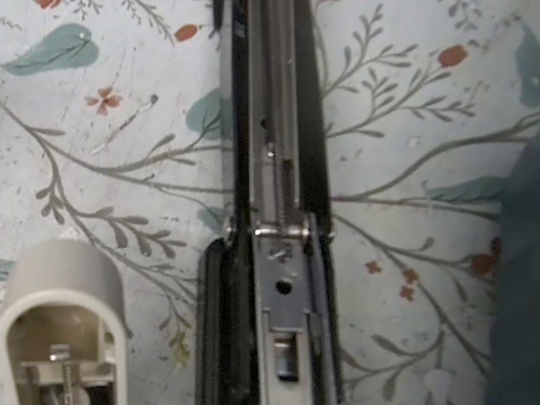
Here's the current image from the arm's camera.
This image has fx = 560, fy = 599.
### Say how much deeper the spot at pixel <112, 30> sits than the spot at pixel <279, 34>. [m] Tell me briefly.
Roughly 0.028 meters.

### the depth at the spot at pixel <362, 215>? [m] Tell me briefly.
About 0.183 meters.

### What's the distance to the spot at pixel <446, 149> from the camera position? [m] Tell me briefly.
Around 0.199 meters.

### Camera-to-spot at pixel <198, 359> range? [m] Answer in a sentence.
I'd estimate 0.148 meters.

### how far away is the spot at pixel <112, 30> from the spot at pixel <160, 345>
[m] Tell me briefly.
Roughly 0.109 meters in a straight line.

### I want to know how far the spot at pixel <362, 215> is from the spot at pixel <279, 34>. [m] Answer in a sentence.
My estimate is 0.054 meters.

